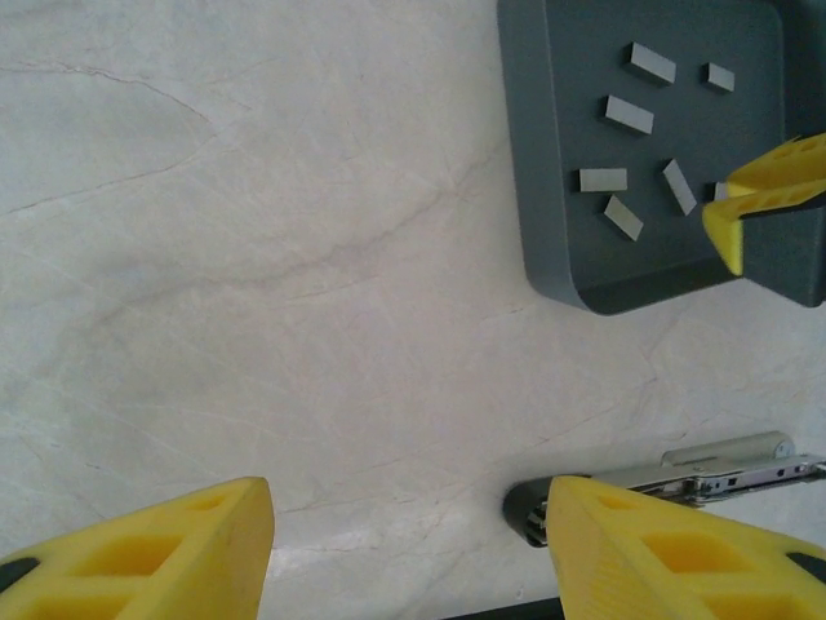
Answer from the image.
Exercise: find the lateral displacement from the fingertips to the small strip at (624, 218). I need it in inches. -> 5.0 in to the right
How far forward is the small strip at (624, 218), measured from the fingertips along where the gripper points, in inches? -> About 8.6 in
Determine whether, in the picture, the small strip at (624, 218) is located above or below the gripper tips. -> Above
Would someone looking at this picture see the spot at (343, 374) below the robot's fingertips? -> No
